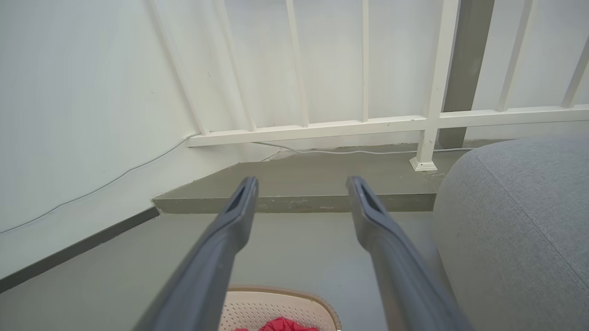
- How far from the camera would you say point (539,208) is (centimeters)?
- Approximately 25.1 cm.
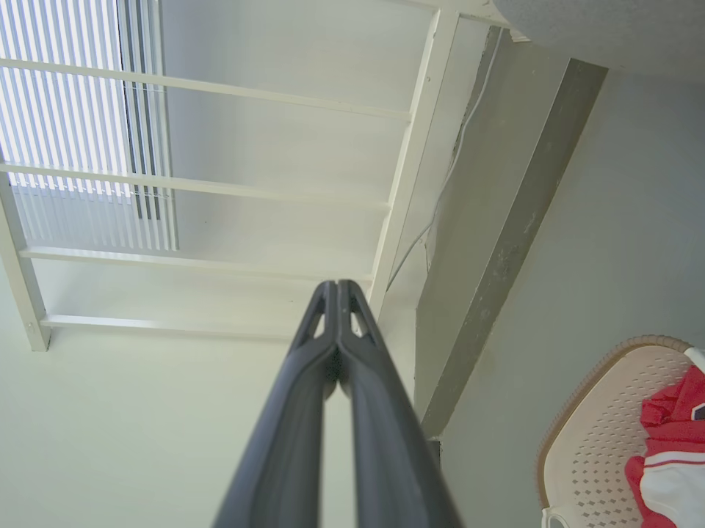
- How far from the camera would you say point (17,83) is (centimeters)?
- Approximately 61.9 cm.
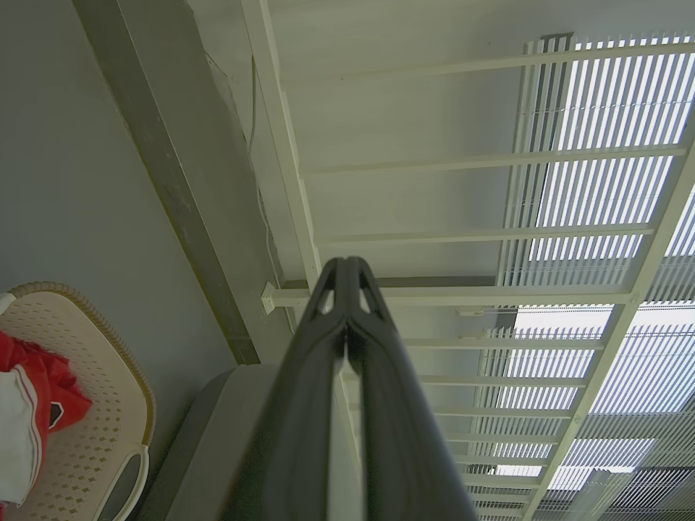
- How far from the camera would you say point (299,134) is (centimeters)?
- Approximately 95.0 cm.
